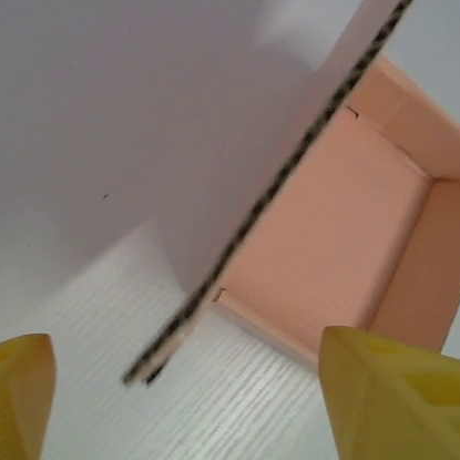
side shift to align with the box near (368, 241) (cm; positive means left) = -11.1
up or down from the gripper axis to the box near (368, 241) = down
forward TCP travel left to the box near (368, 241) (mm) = 148
